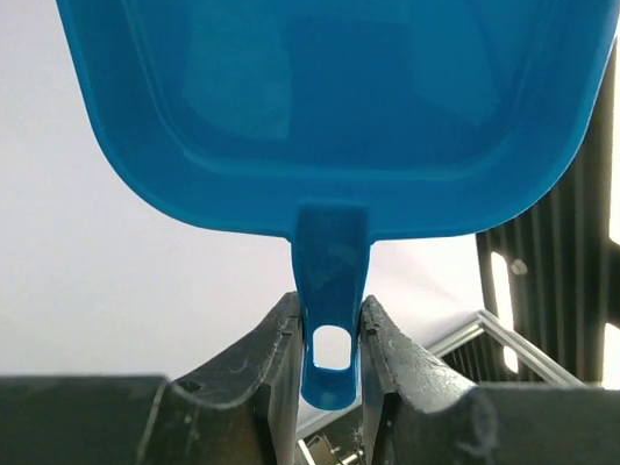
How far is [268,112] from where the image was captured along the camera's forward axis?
122mm

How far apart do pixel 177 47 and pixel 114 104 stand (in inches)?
0.85

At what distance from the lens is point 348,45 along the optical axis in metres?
0.11

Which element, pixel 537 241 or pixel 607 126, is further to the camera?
pixel 537 241

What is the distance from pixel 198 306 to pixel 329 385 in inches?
26.73

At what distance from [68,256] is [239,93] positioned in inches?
25.78

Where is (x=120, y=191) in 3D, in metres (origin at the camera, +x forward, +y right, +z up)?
(0.669, -0.273, 0.059)

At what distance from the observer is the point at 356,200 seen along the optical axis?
123mm

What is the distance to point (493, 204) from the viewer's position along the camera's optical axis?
0.361 ft

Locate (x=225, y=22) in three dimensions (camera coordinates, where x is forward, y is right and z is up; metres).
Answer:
(0.114, -0.021, 0.052)

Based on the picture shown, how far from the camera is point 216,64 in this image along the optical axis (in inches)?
4.64

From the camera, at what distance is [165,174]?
0.12 meters

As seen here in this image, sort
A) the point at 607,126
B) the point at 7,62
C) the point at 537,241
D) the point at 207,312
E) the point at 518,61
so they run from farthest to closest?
the point at 537,241, the point at 607,126, the point at 207,312, the point at 7,62, the point at 518,61

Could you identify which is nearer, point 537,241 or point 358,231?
point 358,231

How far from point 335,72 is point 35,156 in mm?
622

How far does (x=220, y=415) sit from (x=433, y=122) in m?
0.10

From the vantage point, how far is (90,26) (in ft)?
0.34

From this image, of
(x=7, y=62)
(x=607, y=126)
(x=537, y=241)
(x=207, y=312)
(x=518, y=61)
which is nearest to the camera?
(x=518, y=61)

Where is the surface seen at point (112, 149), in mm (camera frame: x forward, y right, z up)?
(110, -47, 20)

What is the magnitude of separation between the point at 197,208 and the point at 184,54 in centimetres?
4.0

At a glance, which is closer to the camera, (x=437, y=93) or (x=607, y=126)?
(x=437, y=93)

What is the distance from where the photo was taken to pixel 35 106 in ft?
1.95

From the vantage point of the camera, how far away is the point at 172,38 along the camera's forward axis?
0.12 meters
